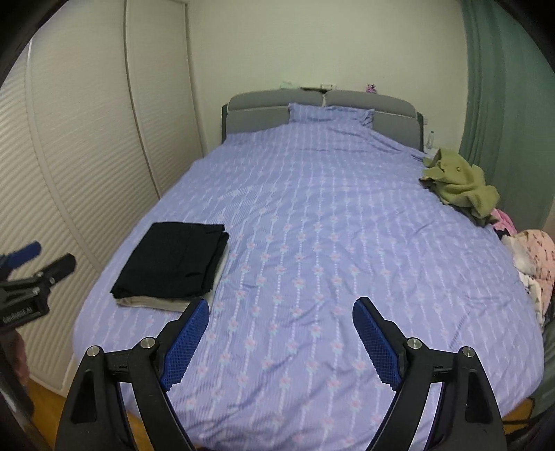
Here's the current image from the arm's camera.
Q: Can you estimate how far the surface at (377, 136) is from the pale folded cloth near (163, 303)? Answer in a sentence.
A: The distance of the pale folded cloth near (163, 303) from the surface at (377, 136) is about 1585 millimetres.
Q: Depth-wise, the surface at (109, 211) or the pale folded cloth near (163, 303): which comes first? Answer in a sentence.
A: Between the surface at (109, 211) and the pale folded cloth near (163, 303), the one more in the foreground is the pale folded cloth near (163, 303).
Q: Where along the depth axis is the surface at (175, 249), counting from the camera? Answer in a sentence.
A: The distance from the camera to the surface at (175, 249) is 553 millimetres.
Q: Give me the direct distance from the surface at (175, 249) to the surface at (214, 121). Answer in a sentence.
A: The actual distance between the surface at (175, 249) and the surface at (214, 121) is close to 1918 millimetres.
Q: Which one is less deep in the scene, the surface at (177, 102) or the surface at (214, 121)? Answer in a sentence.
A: When the surface at (177, 102) and the surface at (214, 121) are compared by distance to the camera, the closer is the surface at (177, 102).
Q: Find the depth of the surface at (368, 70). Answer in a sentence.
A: From the look of it, the surface at (368, 70) is 1398 millimetres from the camera.
